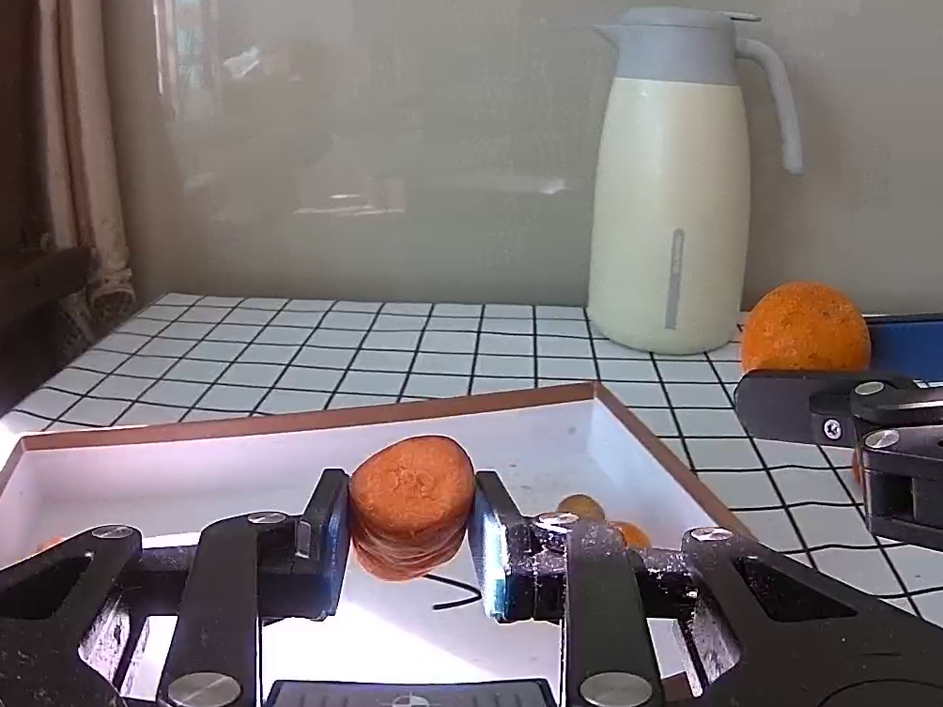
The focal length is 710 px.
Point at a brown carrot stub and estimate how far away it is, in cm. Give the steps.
Location: (413, 490)
Endpoints: (411, 438), (411, 577)
Size in the image = 577 - 438 = 139 px
True size ≈ 3.0 cm
Distance from the camera = focal length * true size / size in the image = 710 * 3.0 / 139 = 15.3 cm
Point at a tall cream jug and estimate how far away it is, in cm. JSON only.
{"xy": [674, 151], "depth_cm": 48.5}
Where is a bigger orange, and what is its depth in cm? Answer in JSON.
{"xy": [805, 325], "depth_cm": 16.7}
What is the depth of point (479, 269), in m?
0.679
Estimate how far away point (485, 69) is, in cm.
61.7
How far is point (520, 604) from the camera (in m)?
0.101
